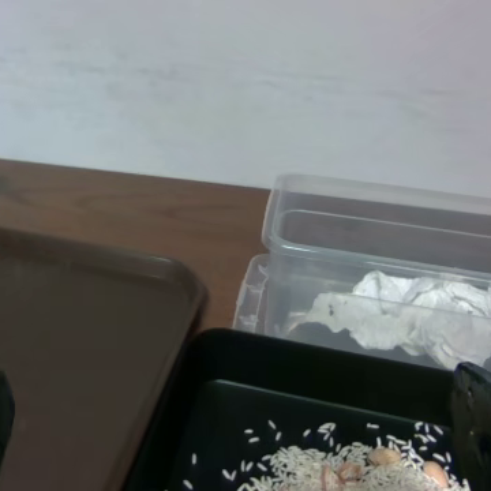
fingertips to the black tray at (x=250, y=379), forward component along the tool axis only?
About 17.2 centimeters along the axis.
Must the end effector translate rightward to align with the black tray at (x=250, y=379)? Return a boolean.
True
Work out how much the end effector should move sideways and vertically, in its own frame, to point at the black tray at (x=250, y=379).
Go 1.9 centimeters right and 14.5 centimeters down.
